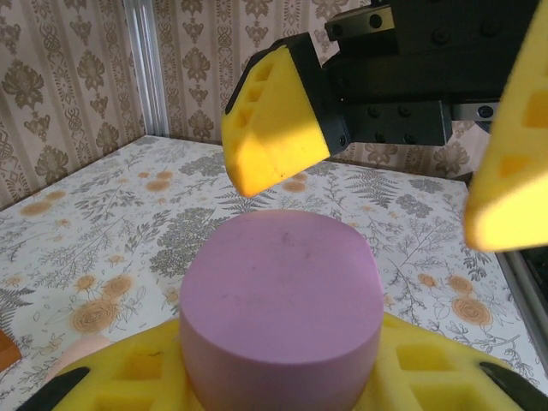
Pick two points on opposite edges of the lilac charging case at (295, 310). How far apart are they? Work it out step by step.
Actual size ≈ 3.5 cm
Endpoints: (180, 310), (383, 310)
Size in the image = 383 - 180 = 203 px
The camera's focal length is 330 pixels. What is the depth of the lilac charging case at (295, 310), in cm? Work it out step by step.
Depth = focal length * actual size / size in the image = 330 * 3.5 / 203 = 5.7 cm
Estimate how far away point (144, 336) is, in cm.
7.1
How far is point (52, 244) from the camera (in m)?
0.435
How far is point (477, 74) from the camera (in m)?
0.125
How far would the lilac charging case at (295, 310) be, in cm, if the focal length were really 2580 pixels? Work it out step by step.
Depth = focal length * actual size / size in the image = 2580 * 3.5 / 203 = 44.5 cm
